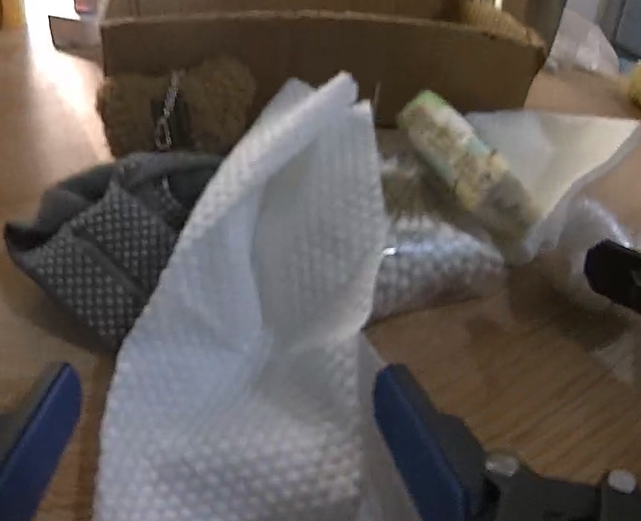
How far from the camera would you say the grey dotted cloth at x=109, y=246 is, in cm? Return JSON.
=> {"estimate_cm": 13.9}
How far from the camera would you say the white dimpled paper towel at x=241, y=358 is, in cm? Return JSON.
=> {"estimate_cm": 13.4}
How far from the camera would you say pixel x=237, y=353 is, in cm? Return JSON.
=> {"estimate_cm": 13.4}
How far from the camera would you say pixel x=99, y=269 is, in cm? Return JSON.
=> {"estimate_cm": 13.1}
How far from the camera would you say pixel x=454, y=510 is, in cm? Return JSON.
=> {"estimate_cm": 6.9}
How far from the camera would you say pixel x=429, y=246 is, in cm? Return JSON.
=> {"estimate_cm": 15.3}
